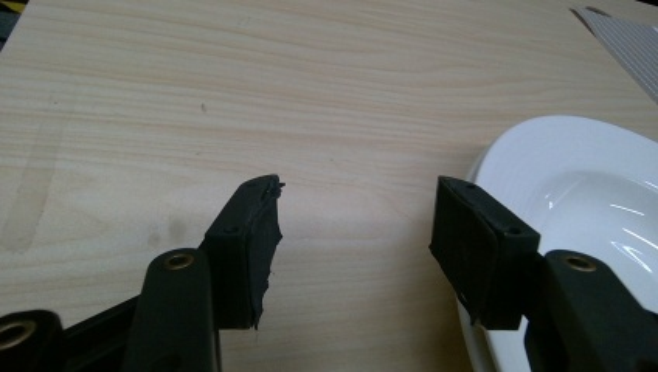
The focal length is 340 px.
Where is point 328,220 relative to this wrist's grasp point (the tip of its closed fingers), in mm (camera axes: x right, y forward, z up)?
(-10, 46, -9)

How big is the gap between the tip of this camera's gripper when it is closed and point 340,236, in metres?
0.046

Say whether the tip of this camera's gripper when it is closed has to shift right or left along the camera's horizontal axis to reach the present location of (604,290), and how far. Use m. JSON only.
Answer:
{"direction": "right", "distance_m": 0.040}

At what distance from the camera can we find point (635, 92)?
1.077 feet

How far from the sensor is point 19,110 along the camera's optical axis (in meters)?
0.148

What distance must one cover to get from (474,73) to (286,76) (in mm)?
155

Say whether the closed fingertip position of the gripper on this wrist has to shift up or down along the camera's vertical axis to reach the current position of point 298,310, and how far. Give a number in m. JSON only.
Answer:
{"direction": "down", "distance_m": 0.042}

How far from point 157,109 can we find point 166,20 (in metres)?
0.073

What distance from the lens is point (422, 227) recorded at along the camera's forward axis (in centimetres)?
17.3

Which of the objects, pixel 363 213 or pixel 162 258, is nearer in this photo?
pixel 162 258

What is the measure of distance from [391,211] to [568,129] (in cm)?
10.5

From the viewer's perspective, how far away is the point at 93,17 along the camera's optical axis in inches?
7.45

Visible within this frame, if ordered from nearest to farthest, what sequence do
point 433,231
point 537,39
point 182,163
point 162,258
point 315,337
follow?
1. point 162,258
2. point 433,231
3. point 315,337
4. point 182,163
5. point 537,39

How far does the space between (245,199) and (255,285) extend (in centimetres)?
2.3

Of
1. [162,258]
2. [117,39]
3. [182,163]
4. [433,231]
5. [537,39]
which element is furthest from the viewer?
[537,39]

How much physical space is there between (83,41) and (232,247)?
178 millimetres

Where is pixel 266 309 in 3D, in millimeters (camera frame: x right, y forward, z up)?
(-25, 131, -48)

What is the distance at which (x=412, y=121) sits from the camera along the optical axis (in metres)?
0.213

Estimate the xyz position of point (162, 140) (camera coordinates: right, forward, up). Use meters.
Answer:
(-0.079, 0.159, 0.022)

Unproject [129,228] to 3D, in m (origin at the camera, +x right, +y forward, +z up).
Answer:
(-0.080, 0.134, -0.017)

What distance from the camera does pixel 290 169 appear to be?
0.556 ft

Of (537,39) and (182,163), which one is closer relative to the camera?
(182,163)

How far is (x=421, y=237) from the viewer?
0.554 feet

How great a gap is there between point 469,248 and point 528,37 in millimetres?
335

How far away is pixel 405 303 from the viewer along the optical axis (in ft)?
0.485

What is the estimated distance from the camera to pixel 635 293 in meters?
0.174

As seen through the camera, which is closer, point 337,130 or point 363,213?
point 363,213
